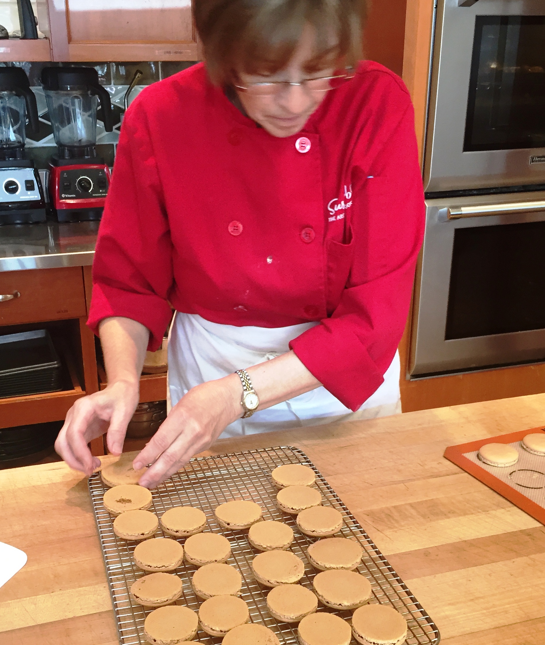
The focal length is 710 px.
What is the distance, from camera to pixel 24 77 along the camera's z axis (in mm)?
2253

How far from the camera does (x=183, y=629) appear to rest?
2.45 ft

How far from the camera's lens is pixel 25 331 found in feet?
6.94

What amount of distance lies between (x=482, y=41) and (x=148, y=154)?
4.01ft

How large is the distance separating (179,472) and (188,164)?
490 mm

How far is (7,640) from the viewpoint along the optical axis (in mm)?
738

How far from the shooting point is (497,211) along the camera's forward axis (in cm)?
207

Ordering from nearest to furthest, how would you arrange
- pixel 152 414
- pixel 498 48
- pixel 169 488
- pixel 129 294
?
pixel 169 488, pixel 129 294, pixel 498 48, pixel 152 414

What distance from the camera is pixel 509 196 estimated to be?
83.3 inches

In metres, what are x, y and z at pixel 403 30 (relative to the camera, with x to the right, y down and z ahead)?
(0.36, -0.80, 1.96)

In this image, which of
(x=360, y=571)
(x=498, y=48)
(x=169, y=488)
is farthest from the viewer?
(x=498, y=48)

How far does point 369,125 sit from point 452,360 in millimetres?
1273

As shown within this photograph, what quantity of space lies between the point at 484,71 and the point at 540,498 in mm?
1390

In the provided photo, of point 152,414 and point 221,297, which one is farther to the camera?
point 152,414

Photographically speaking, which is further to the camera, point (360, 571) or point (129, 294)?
point (129, 294)

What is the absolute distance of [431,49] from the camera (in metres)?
1.94

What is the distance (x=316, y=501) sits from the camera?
96 centimetres

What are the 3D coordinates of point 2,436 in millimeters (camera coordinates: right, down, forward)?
(-821, 346, 2150)

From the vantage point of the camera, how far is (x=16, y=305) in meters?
1.93

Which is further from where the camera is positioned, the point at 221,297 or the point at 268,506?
the point at 221,297

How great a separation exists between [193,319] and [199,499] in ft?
1.39

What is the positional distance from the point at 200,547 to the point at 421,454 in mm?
402

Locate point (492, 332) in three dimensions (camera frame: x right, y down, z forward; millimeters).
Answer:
(705, 32, 2271)
